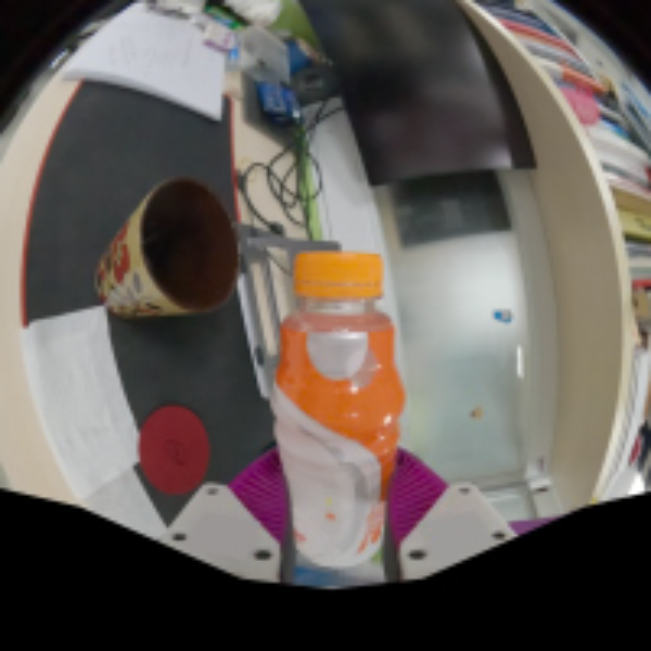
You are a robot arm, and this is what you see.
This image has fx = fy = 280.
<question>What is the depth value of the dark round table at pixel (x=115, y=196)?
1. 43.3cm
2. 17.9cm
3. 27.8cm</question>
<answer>2</answer>
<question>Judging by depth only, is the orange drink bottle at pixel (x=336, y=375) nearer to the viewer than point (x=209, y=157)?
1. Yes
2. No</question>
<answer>1</answer>
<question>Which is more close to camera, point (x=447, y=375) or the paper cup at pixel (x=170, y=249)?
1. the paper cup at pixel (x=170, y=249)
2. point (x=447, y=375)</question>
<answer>1</answer>
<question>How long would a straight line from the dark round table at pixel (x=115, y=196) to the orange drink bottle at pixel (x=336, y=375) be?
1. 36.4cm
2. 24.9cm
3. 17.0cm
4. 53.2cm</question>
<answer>2</answer>
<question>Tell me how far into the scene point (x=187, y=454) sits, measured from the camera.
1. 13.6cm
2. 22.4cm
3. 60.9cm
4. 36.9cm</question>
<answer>2</answer>
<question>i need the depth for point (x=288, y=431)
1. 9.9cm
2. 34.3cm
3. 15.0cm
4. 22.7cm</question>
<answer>1</answer>
